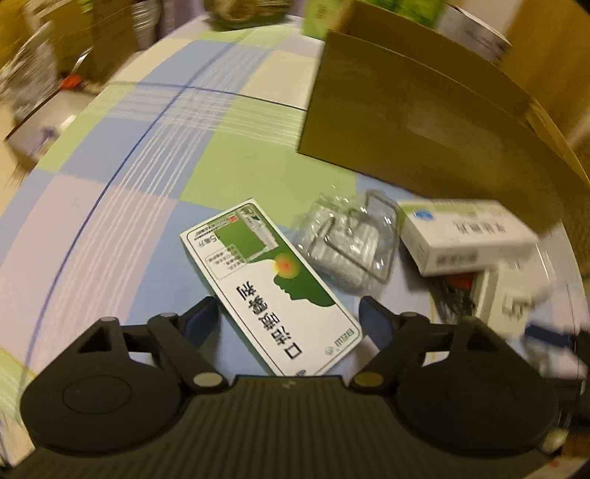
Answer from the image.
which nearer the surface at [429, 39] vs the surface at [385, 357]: The surface at [385, 357]
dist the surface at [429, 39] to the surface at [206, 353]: 43.5 centimetres
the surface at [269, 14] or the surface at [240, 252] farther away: The surface at [269, 14]
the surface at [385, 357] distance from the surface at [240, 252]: 10.7 centimetres
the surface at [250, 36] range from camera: 41.3 centimetres
